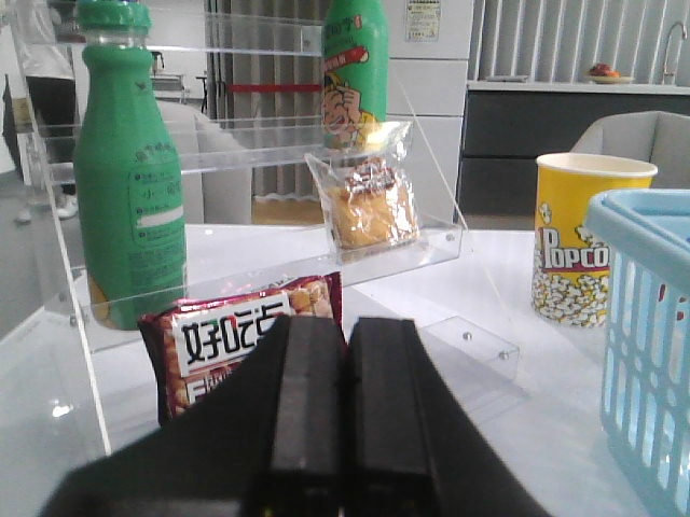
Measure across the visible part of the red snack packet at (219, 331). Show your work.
True size ≈ 12.5 cm
Endpoints: (154, 369), (318, 275)
Apparent size = √((318 - 154)² + (369 - 275)²) = 189 px
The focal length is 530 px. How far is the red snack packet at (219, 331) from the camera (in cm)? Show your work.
Depth = focal length × true size / apparent size = 530 × 12.5 / 189 = 35.1 cm
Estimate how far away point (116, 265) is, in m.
0.341
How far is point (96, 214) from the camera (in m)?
0.334
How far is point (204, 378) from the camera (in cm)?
32.7
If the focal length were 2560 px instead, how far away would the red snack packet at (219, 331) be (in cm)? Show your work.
Depth = focal length × true size / apparent size = 2560 × 12.5 / 189 = 169.3 cm
